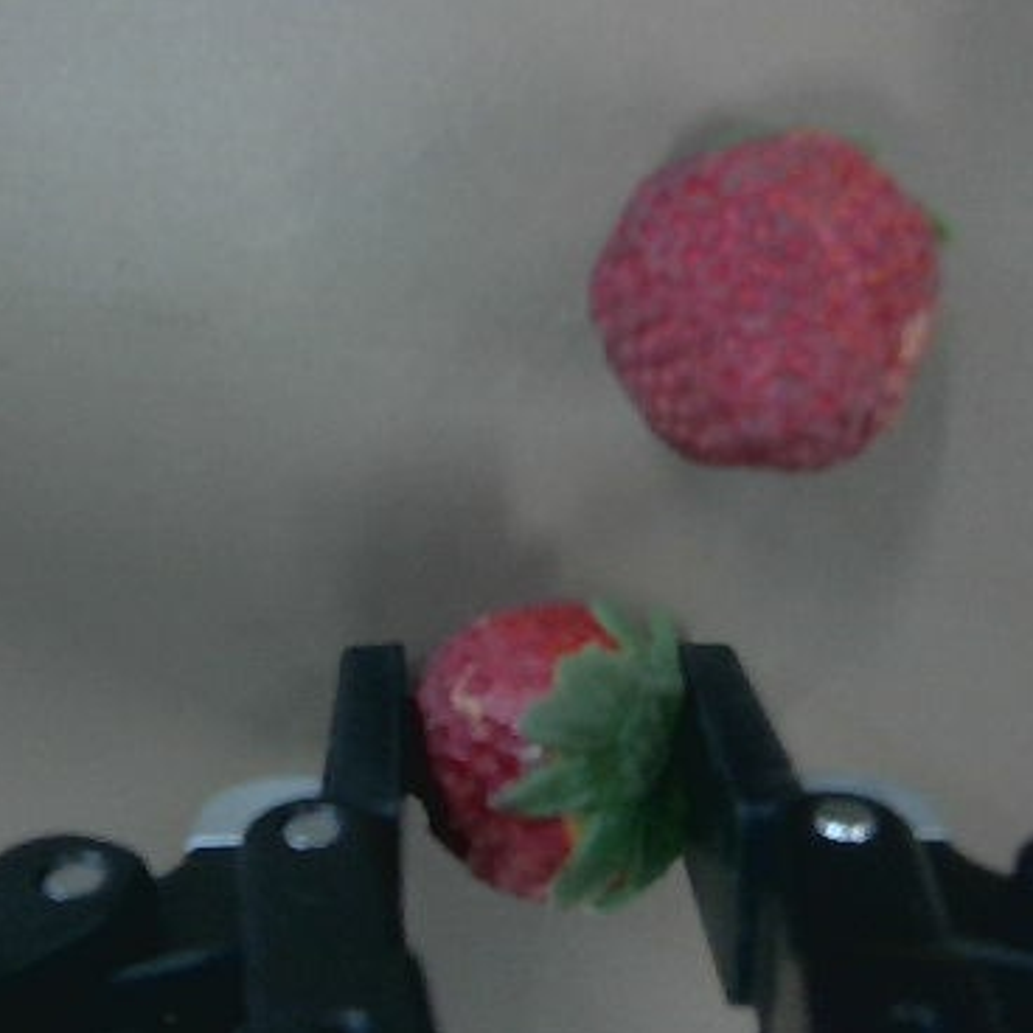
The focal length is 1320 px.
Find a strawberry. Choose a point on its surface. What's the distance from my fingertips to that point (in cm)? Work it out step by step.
Where the fingertips would meet: pixel (544, 733), depth ≈ 15.9 cm
Strawberry: pixel (767, 273), depth ≈ 11.0 cm
Forward = object depth - fingertip depth = 11.0 - 15.9 = -4.9 cm
Right of the fingertips ≈ 1.5 cm
Down from the fingertips ≈ -5.0 cm
Total distance = sqrt(forward^2 + right^2 + down^2) = sqrt((-4.9)^2 + 1.5^2 + (-5.0)^2) = 7.2 cm
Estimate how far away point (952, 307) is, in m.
0.14
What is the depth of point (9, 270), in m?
0.14
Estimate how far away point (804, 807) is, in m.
0.12
